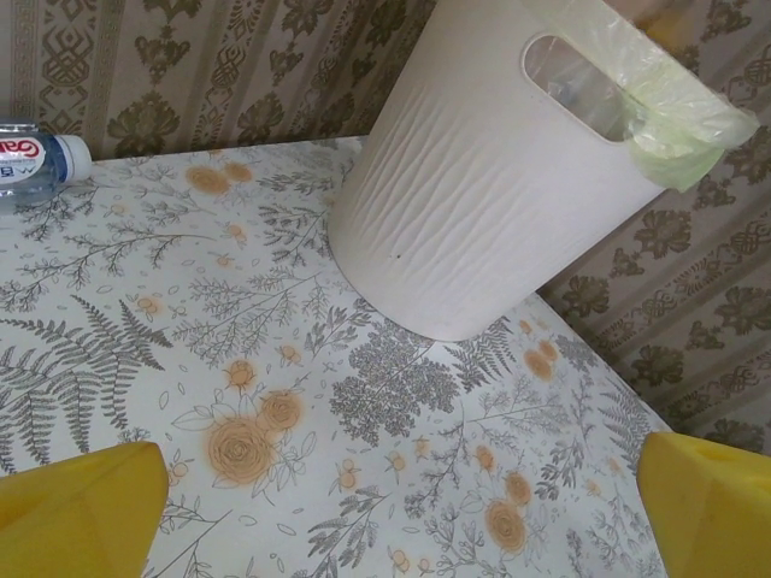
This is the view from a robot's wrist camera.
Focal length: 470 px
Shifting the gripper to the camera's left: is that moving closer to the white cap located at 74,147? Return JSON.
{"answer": "yes"}
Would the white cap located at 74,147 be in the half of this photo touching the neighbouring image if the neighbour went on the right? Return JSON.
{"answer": "no"}
